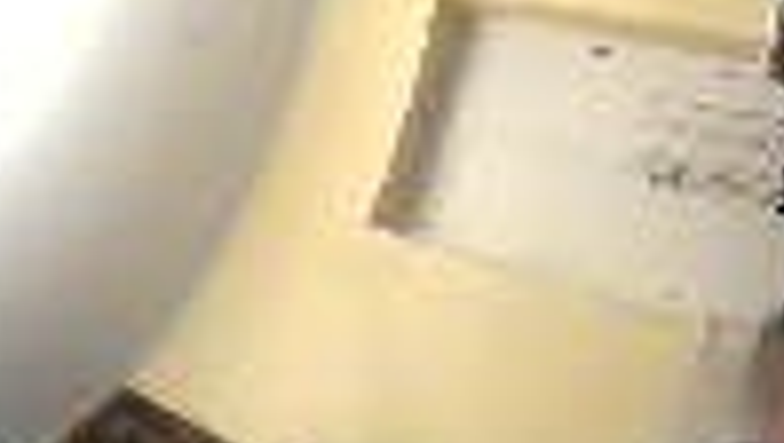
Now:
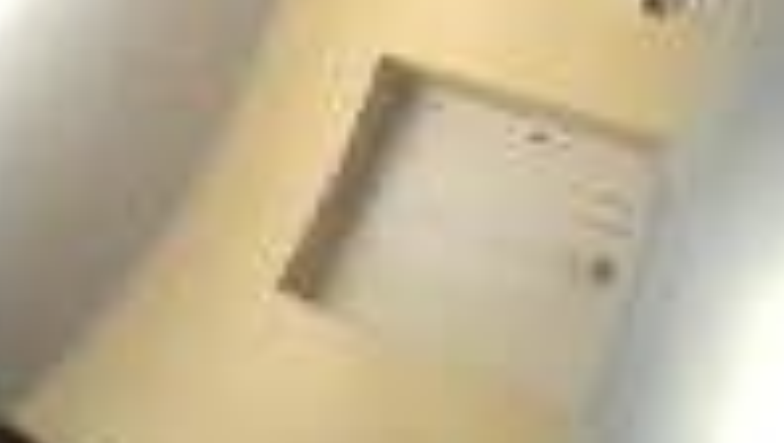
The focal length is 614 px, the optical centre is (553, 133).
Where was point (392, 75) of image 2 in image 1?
[450, 9]
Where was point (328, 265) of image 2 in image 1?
[413, 197]
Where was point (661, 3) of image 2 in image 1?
out of view
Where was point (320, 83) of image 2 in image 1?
[383, 25]
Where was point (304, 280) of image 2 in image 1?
[392, 214]
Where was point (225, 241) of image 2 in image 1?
[313, 189]
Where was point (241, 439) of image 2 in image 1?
[353, 370]
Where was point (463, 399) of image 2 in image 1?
[558, 306]
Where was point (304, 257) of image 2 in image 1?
[390, 191]
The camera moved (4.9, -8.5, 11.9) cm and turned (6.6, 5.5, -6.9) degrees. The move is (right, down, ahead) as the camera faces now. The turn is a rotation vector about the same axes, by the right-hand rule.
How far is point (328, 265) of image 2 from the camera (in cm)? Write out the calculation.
In image 1: (413, 197)
Lens distortion: too large to triangulate
Estimated depth ≈ 354.8 cm
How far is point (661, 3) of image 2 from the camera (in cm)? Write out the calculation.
In image 1: out of view, so can't triangulate
Estimated depth ≈ 318.4 cm
